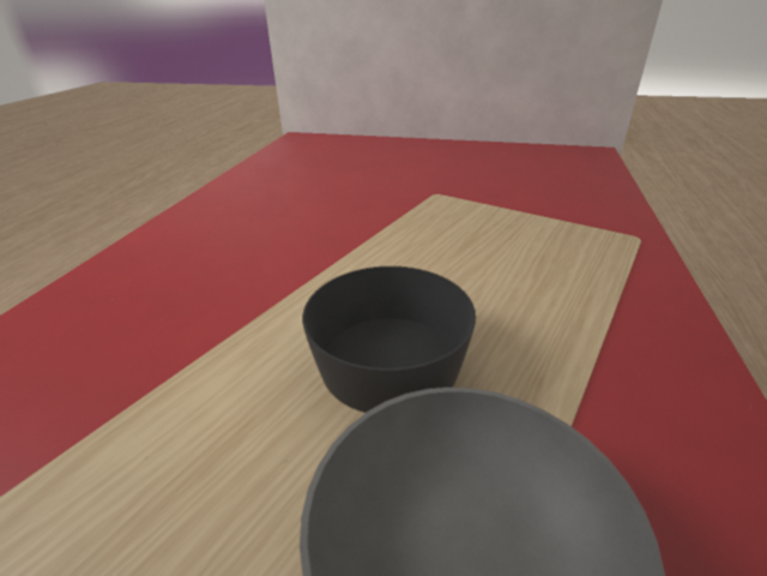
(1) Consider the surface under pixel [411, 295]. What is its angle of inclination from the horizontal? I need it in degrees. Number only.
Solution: 80
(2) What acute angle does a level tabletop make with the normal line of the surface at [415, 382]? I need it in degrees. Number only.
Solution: 9
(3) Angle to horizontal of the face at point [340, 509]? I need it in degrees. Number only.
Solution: 50
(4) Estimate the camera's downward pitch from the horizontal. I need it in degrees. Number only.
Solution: 34
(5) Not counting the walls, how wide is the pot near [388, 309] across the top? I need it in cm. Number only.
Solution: 10.6
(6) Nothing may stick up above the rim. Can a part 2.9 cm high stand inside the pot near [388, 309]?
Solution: yes
